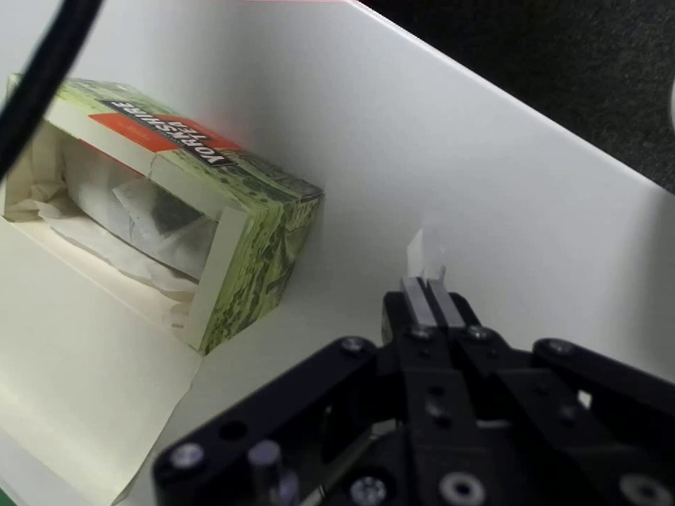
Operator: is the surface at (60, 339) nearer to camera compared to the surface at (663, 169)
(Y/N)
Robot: Y
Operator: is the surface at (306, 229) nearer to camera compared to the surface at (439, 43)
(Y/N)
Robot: Y
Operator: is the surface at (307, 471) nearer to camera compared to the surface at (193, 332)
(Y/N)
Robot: Y
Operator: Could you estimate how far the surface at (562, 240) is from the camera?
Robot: It's about 390 mm away.
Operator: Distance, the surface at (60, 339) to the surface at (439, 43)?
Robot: 1134 mm
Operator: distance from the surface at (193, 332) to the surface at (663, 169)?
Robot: They're about 1173 mm apart.
